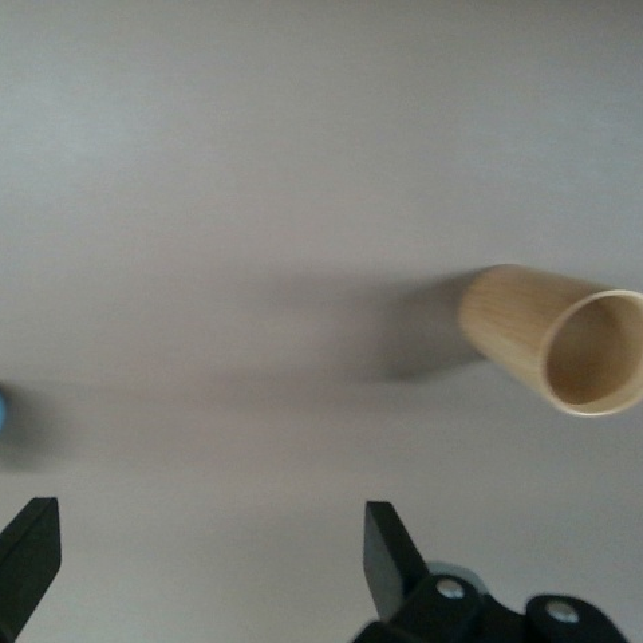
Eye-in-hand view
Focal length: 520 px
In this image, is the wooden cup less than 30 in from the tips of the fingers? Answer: Yes.
